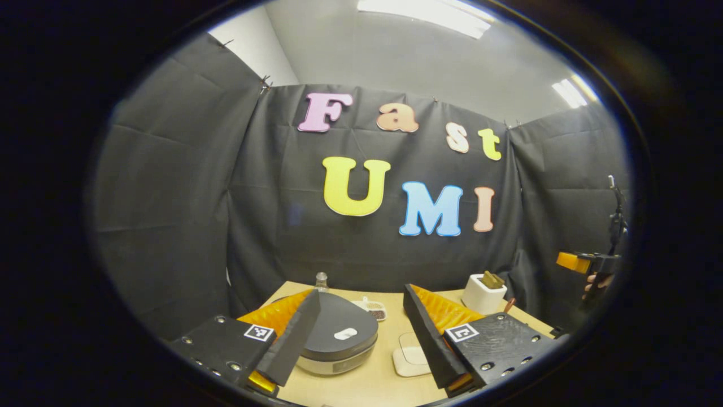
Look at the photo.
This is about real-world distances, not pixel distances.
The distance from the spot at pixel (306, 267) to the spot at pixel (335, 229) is 29.6 cm.
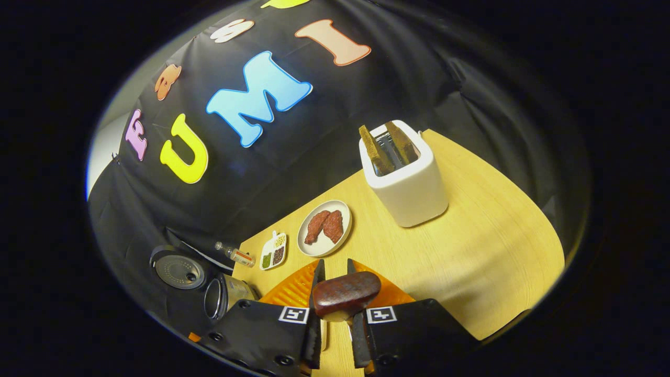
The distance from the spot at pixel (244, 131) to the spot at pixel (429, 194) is 67.8 cm.
